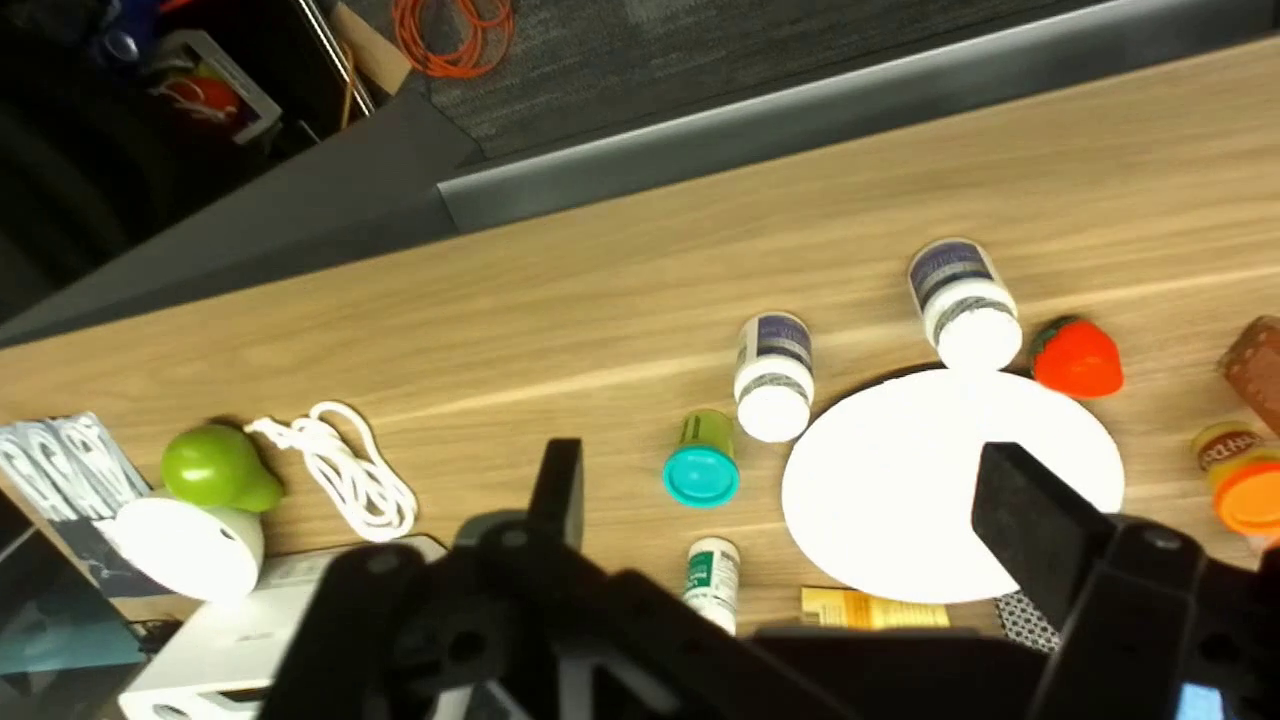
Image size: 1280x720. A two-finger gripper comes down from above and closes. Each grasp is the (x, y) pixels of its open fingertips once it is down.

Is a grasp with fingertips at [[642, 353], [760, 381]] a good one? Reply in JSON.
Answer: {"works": false, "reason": "finger_hits_object"}

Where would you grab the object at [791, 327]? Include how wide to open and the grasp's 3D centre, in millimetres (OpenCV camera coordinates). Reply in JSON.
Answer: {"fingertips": [[717, 381], [828, 383]], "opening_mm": 65, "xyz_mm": [76, 10, 437]}

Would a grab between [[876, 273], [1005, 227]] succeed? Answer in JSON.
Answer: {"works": false, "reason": "misses"}

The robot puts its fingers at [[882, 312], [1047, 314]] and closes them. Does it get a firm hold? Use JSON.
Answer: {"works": true}

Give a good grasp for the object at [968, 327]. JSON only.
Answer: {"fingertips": [[905, 333], [1028, 284]]}

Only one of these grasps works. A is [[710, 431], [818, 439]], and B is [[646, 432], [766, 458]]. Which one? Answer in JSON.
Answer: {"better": "B", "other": "finger_hits_object"}

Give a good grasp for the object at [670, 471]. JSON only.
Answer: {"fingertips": [[654, 445], [754, 459]]}

